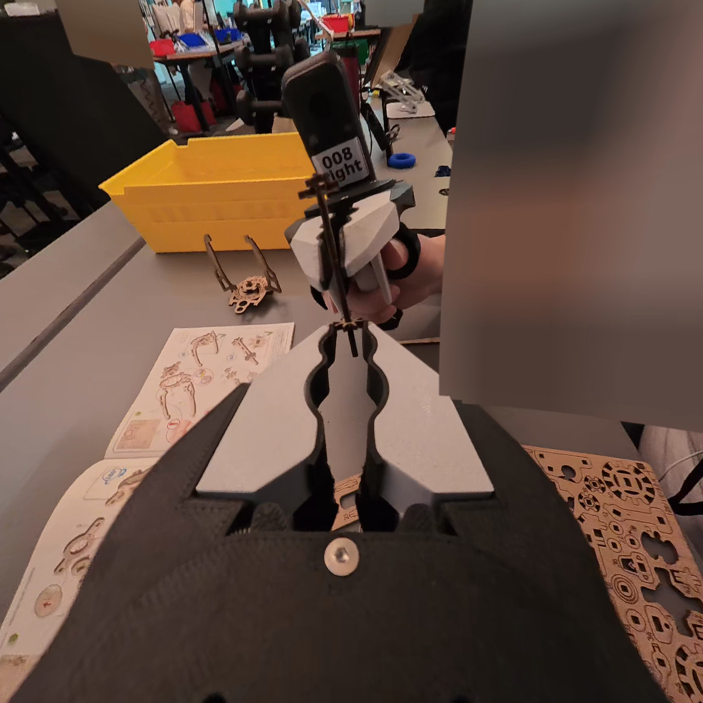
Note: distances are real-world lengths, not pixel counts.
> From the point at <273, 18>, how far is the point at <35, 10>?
1.471 m
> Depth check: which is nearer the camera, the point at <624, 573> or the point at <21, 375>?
the point at <624, 573>
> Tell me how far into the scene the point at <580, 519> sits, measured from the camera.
0.197 m
